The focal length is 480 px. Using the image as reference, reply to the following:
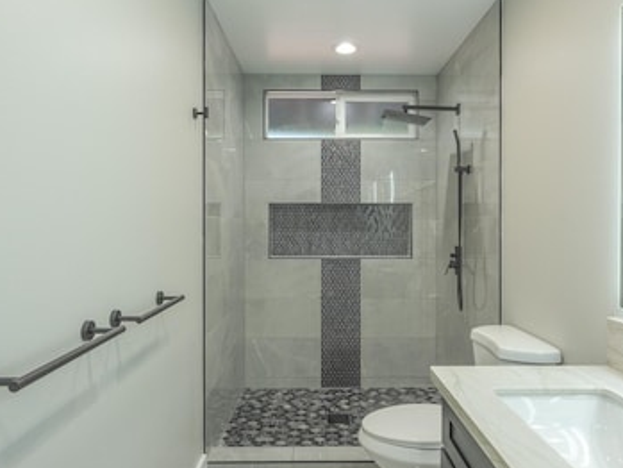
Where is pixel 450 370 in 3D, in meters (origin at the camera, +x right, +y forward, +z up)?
(0.39, 1.35, -0.38)

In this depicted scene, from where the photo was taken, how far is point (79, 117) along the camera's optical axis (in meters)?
1.14

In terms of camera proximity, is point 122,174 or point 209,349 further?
point 209,349

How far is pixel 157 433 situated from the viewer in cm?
173

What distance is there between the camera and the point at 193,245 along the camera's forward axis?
217 cm

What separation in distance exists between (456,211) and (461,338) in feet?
2.62

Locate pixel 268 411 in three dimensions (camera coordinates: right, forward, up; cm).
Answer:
(-27, 310, -114)

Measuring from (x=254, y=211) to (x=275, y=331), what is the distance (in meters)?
0.90

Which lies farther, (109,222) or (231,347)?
(231,347)

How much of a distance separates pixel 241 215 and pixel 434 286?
4.99ft

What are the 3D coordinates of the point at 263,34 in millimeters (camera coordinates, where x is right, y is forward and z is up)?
(-280, 2809, 1171)

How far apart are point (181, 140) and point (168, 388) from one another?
0.97 m

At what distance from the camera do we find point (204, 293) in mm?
2330

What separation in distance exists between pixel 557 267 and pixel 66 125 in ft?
5.35

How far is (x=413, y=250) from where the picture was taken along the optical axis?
3598 millimetres

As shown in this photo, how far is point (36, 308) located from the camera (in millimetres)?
975

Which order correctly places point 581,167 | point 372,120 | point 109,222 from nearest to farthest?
point 109,222, point 581,167, point 372,120

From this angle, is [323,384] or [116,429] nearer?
[116,429]

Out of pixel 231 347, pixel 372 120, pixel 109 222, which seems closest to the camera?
pixel 109 222

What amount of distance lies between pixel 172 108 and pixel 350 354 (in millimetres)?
2386

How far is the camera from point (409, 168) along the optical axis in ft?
11.7

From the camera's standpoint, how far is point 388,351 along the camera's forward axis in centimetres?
360

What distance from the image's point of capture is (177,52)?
1901 mm
